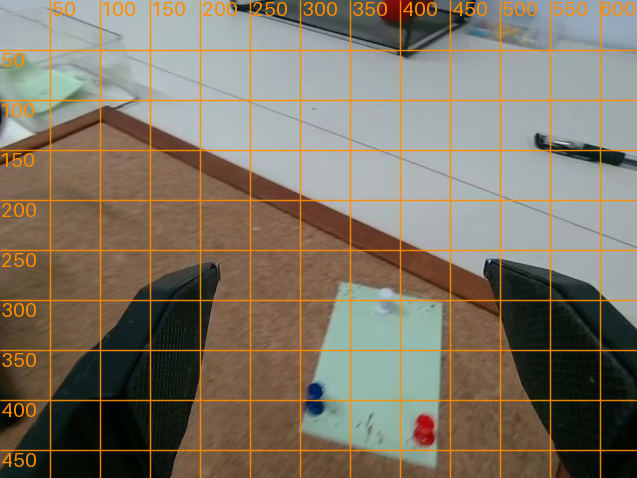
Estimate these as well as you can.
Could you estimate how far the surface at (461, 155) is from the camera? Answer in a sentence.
Seen from the camera, the surface at (461, 155) lies at a depth of 0.300 m.
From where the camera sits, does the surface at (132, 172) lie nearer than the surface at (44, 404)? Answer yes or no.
No.
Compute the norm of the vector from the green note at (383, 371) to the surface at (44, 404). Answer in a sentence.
The Euclidean distance from the green note at (383, 371) to the surface at (44, 404) measures 0.134 m.
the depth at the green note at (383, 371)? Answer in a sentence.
From where the picture was taken, the green note at (383, 371) is about 0.160 m away.
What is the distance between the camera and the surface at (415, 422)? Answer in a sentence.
Looking through the camera, the surface at (415, 422) is about 0.145 m away.
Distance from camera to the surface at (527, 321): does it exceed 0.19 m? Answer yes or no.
No.
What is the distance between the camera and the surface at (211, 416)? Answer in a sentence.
The distance from the camera to the surface at (211, 416) is 0.146 m.
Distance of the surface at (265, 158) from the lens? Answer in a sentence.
The estimated depth of the surface at (265, 158) from the camera is 0.295 m.
